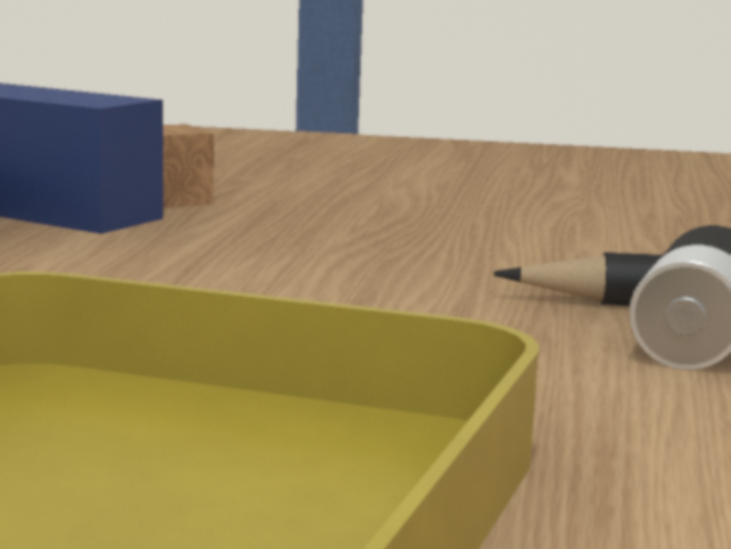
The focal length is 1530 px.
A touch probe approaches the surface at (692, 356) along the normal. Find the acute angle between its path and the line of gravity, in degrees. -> approx. 89°
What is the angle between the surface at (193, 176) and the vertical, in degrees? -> approx. 0°
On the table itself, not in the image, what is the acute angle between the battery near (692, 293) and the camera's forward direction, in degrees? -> approx. 19°
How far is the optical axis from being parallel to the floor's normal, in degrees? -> approx. 77°
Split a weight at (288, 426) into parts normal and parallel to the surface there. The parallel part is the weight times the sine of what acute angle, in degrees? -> approx. 0°
